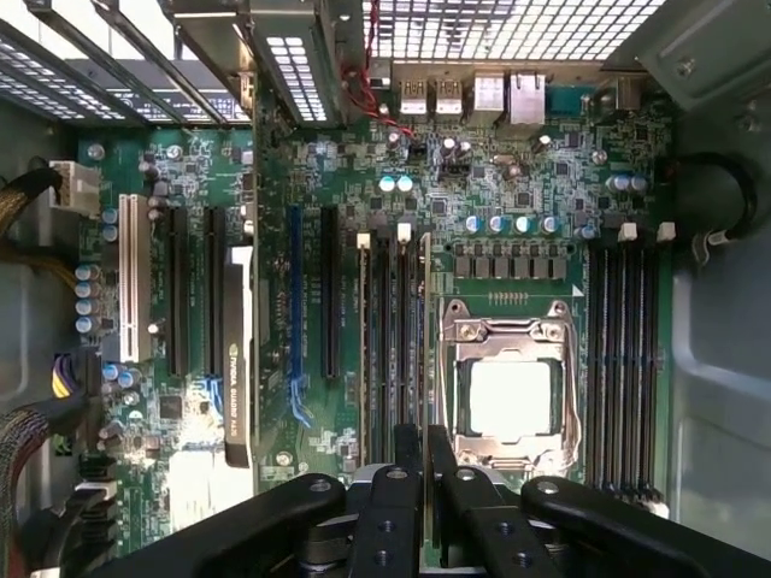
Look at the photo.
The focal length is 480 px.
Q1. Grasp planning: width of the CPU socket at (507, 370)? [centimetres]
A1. 7.4 centimetres

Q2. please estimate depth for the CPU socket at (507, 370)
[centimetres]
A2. 25.2 centimetres

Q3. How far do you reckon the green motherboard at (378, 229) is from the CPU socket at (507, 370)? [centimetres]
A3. 10.1 centimetres

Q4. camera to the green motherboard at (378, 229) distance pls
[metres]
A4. 0.231 metres

